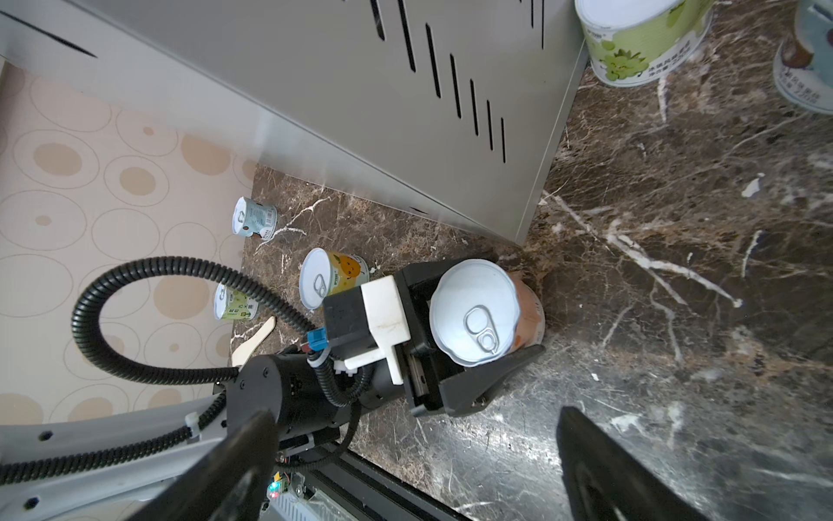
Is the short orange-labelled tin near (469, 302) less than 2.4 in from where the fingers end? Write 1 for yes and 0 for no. 0
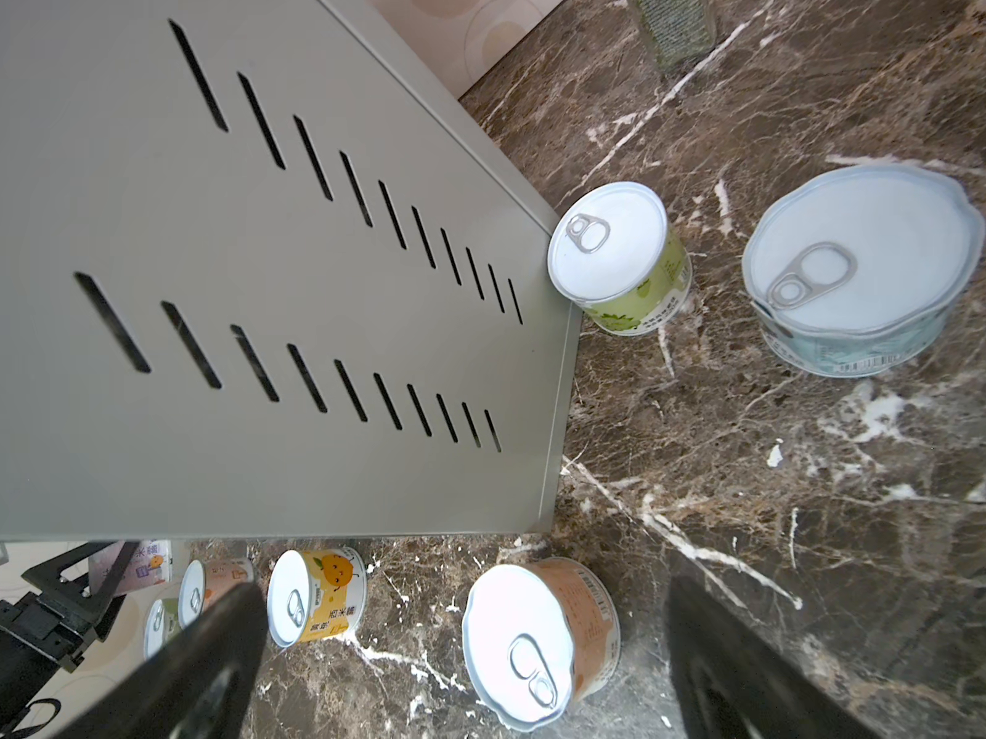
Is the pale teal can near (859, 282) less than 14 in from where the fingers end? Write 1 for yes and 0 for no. 1
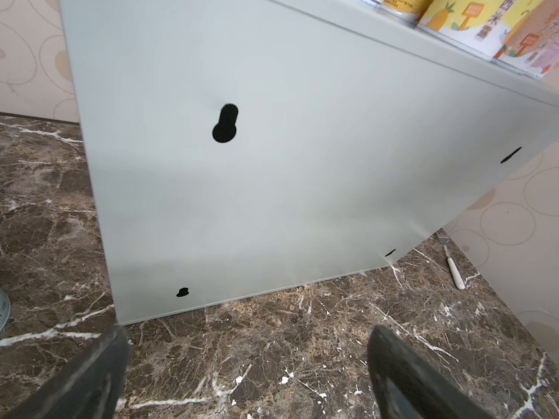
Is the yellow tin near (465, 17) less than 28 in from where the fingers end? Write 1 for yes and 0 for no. 1
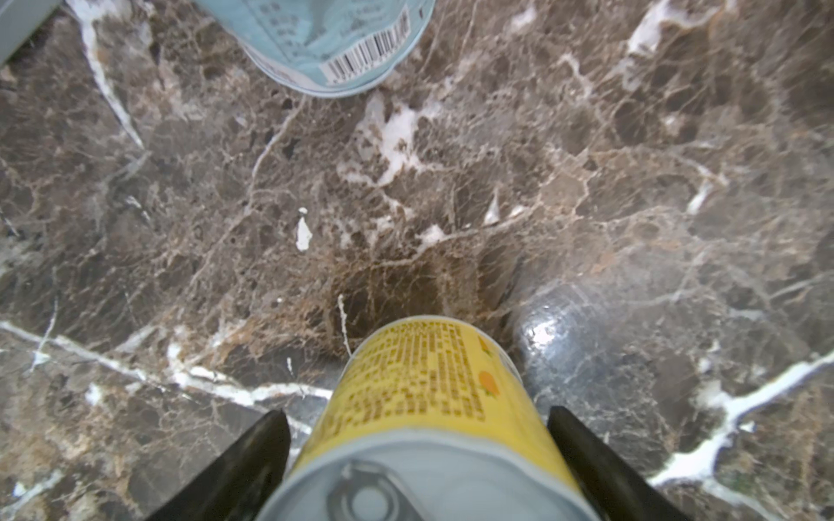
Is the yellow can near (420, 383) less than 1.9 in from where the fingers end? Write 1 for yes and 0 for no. 1
